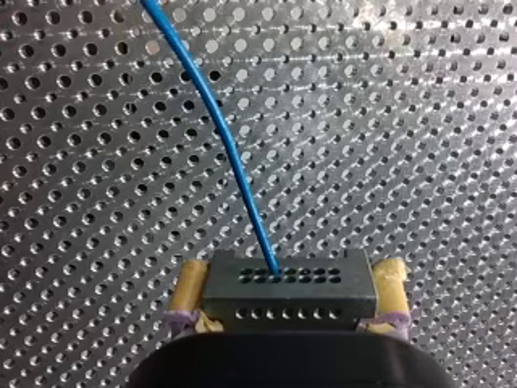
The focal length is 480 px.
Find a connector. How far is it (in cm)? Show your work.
Position in the image: (288, 301)
Opposite edges: (201, 292), (373, 290)
Span in the image = sqrt((373 - 201)^2 + (292 - 290)^2) = 172 px
Real span: about 4.2 cm
Distance = focal length * real span / span in the image = 480 * 4.2 / 172 = 11.7 cm
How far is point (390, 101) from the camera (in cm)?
37.3
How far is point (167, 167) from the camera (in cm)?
36.1
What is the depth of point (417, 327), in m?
0.457
